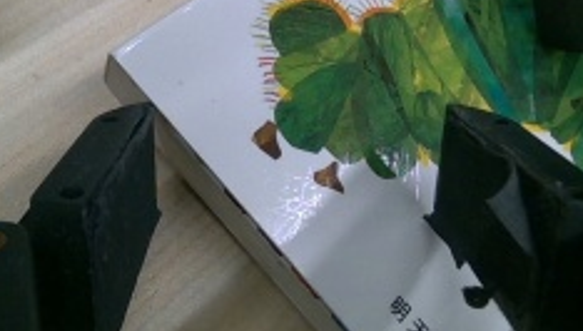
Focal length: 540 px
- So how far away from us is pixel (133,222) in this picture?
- 3 in
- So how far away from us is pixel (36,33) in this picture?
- 4 in
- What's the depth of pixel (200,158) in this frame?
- 4 in
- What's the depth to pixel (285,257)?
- 4 in
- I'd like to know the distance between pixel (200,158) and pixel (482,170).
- 2 in
